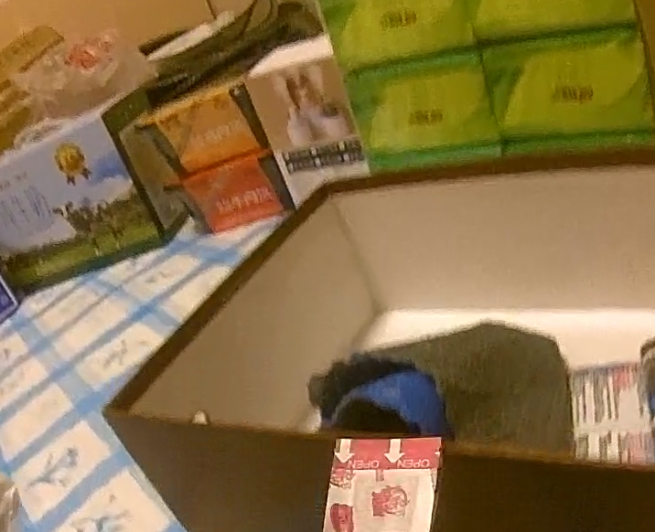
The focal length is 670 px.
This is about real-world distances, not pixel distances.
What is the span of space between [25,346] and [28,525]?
0.38 m

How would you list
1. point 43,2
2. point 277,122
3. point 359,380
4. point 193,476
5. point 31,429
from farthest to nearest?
point 43,2 > point 277,122 > point 31,429 > point 359,380 > point 193,476

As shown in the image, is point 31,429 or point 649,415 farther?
point 31,429

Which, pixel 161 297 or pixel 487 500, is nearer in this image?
pixel 487 500

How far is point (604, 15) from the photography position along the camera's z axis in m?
0.46

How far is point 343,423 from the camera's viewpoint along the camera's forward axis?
13.55 inches

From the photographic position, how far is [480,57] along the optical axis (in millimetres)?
530

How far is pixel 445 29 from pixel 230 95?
310 millimetres

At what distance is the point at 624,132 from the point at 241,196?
0.47m

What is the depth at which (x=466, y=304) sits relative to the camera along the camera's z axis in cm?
49.3

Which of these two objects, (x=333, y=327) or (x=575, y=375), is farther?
(x=333, y=327)

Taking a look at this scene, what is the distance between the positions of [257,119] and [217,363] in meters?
0.45

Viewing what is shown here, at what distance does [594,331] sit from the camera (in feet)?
1.39

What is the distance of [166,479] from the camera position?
33.1cm

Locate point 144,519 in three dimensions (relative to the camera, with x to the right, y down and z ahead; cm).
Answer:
(-12.6, 16.6, 42.7)

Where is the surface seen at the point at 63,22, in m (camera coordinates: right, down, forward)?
(-0.698, -0.676, 1.661)

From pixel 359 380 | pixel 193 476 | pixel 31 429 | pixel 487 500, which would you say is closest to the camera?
pixel 487 500

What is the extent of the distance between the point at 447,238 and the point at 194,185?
0.45 meters

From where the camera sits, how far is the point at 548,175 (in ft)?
1.34

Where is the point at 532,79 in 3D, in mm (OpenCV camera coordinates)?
(158, -153, 515)

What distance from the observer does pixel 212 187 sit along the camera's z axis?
835 mm

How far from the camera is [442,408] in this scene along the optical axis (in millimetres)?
334

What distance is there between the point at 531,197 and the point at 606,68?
0.15 m
